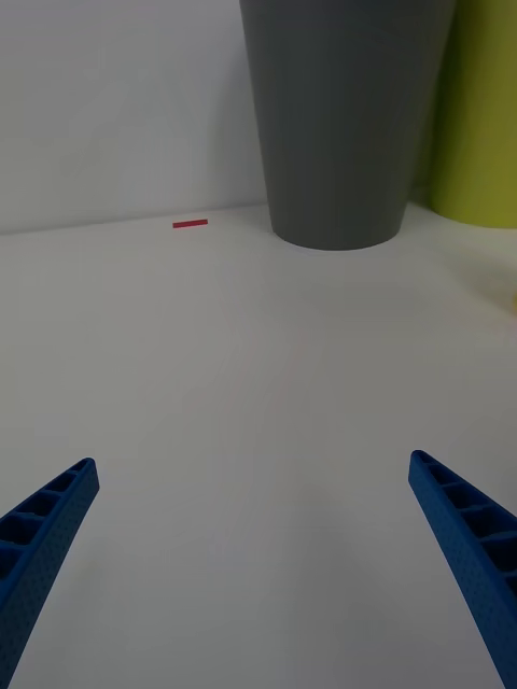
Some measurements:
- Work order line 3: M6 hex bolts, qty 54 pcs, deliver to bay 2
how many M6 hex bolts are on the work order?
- 54 pcs
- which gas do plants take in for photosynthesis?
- Carbon dioxide
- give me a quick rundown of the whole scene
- The view is over a mostly empty white surface with a white wall or panel behind it. A dark gray tapered container and a yellow-green container stand near the back, with a small red strip to their left. Two blue gripper fingers come in from the lower left and right edges.
- Judging from the image, how far is the gray bin near x=339, y=120 from the spot at x=335, y=467? A rough figure will do. Answer in a sentence.
- The actual distance between the gray bin near x=339, y=120 and the spot at x=335, y=467 is close to 30 cm.
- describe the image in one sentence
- A gripper with two blue ribbed fingers faces a white surface with a gray tapered container and a yellow-green one standing at the back.
- Can you tell how far the gray bin near x=339, y=120 is from the camera? A rough figure will do. Answer in a sentence.
- From where the picture was taken, the gray bin near x=339, y=120 is about 37 cm away.
